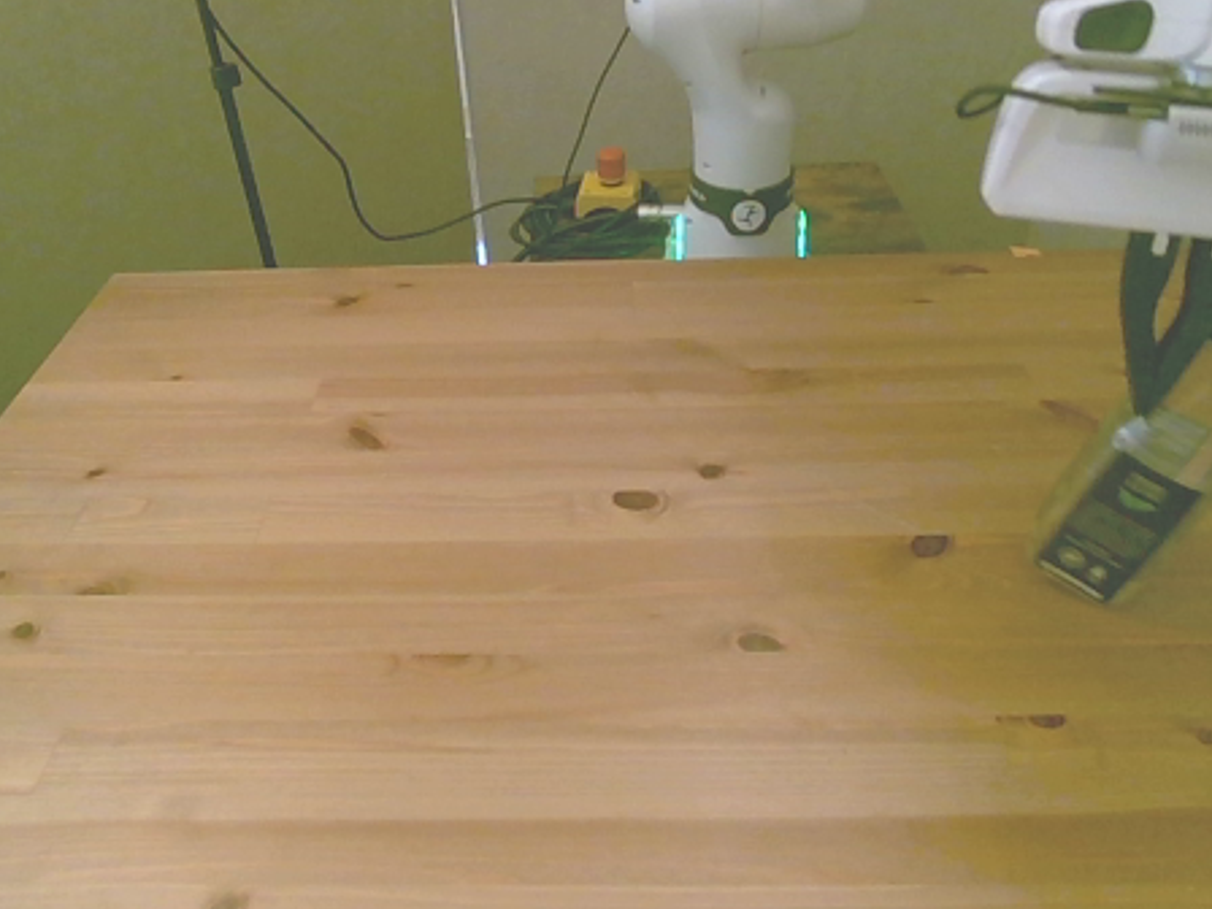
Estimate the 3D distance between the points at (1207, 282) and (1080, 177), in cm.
8.1
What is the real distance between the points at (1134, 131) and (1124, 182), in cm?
2.4
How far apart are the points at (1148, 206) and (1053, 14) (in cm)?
10.1
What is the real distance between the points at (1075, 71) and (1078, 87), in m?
0.008
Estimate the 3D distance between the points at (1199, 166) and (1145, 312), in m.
0.08
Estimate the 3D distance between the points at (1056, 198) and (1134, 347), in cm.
9.1
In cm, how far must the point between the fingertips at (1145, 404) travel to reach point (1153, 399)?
1.1
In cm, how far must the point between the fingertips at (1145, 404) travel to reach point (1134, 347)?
3.5
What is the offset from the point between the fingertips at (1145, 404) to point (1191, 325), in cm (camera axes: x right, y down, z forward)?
0.7, -4.0, -3.0
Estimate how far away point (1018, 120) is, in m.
0.51
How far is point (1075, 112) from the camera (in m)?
0.51
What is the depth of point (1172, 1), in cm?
46.1
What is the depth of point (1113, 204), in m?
0.51
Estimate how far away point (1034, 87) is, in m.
0.50
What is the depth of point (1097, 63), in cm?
48.2
